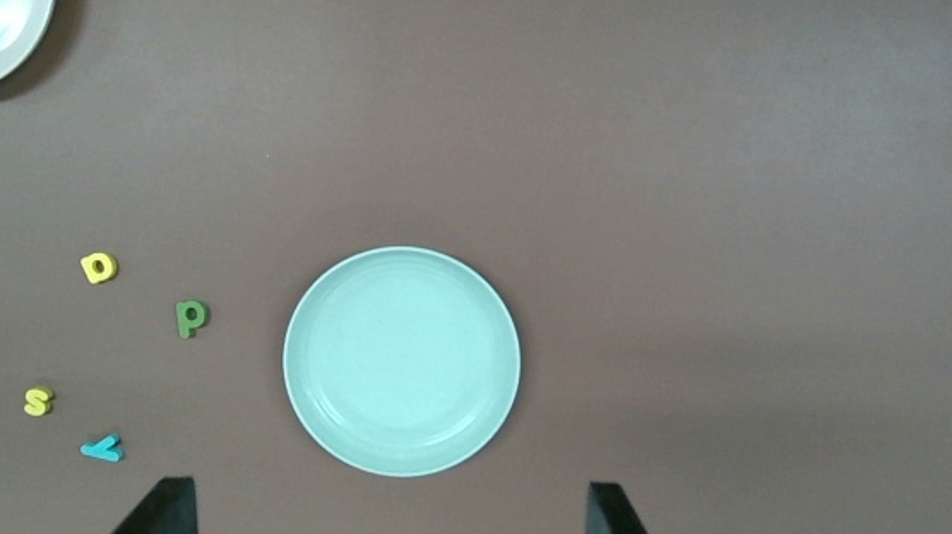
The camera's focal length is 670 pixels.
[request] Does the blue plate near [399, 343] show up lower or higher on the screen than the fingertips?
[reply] higher
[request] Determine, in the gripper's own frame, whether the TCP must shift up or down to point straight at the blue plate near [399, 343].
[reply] down
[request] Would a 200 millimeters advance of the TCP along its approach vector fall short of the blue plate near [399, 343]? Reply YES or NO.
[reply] YES
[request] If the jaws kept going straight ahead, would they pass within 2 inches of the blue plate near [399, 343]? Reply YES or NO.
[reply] NO
